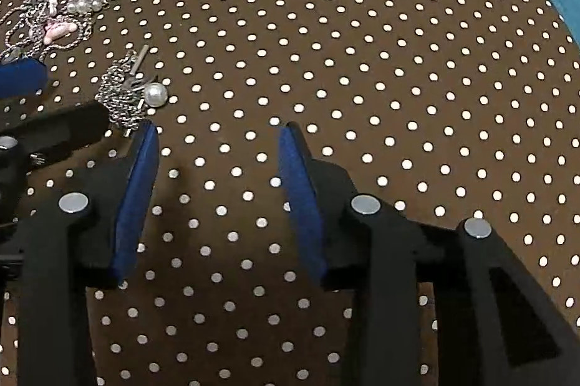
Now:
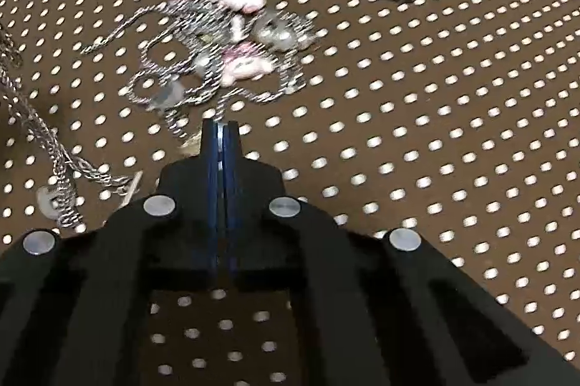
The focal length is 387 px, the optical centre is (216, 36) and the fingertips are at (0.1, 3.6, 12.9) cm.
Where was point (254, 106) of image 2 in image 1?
[62, 52]
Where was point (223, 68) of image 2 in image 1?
[44, 35]
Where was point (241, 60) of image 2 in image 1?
[54, 26]
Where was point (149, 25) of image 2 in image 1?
[13, 20]
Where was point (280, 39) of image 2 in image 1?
[82, 7]
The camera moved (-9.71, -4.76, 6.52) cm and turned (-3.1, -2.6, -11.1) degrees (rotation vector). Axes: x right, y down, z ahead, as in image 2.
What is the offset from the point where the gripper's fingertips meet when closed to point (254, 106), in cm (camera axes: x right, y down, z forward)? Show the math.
In image 1: (62, 52)
Lens distortion: too large to triangulate
Depth ≈ 15.7 cm
Right of the camera = (x - centre x) * depth / focal length = (254 - 216) * 15.7 / 387 = 1.5 cm
Down from the camera = (y - centre y) * depth / focal length = (106 - 36) * 15.7 / 387 = 2.8 cm
From the fingertips = (right, down, depth) - fingertips = (1.5, 2.8, 15.7) - (0.1, 3.6, 12.9) = (1.4, -0.8, 2.8) cm
Between the fingers? no
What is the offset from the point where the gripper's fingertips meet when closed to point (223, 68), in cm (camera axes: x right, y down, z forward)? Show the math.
In image 1: (44, 35)
Lens distortion: too large to triangulate
Depth ≈ 16.5 cm
Right of the camera = (x - centre x) * depth / focal length = (223 - 216) * 16.5 / 387 = 0.3 cm
Down from the camera = (y - centre y) * depth / focal length = (68 - 36) * 16.5 / 387 = 1.4 cm
From the fingertips = (right, down, depth) - fingertips = (0.3, 1.4, 16.5) - (0.1, 3.6, 12.9) = (0.2, -2.2, 3.6) cm
Between the fingers? no
